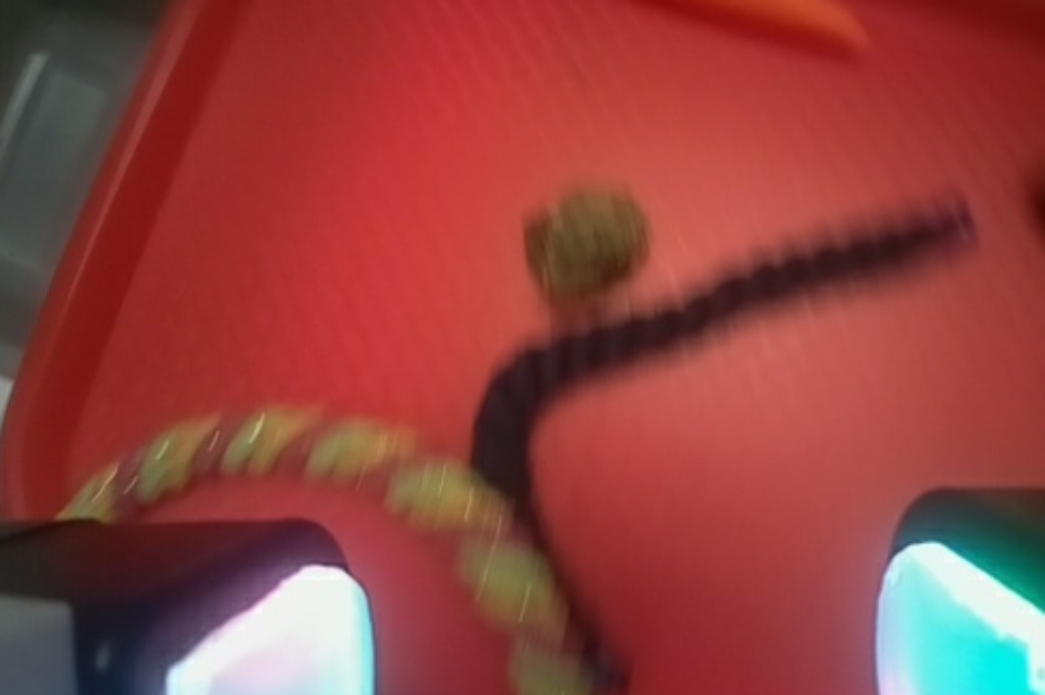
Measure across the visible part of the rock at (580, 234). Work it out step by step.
Physical size: about 3.3 cm
Endpoints: (558, 201), (615, 286)
Size in pixels = sqrt((615 - 558)^2 + (286 - 201)^2) = 102 px
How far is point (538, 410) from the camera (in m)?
0.22
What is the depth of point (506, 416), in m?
0.21
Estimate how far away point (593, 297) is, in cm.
22.8
